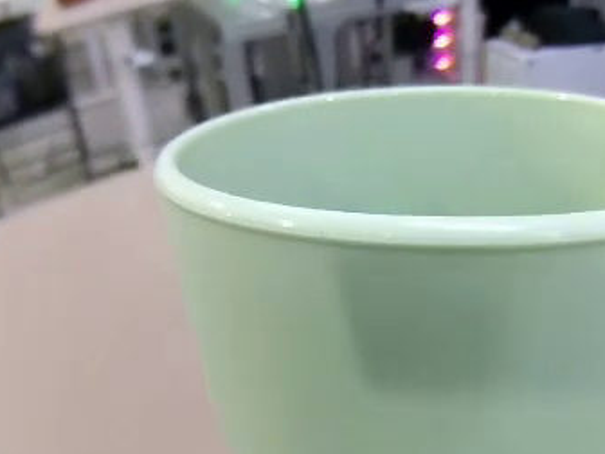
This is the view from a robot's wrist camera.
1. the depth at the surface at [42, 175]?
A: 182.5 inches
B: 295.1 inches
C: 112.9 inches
C: 112.9 inches
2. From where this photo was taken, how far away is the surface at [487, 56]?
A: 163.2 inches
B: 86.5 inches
B: 86.5 inches
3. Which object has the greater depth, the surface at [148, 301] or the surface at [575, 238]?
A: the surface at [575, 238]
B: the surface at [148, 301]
B: the surface at [148, 301]
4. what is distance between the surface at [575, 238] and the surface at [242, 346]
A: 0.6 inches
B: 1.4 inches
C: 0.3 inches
B: 1.4 inches
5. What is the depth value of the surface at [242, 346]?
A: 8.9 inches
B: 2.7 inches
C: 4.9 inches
B: 2.7 inches
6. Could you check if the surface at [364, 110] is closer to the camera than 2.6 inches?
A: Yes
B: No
B: No
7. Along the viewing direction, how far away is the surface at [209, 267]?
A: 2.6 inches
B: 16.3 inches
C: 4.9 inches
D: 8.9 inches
A: 2.6 inches
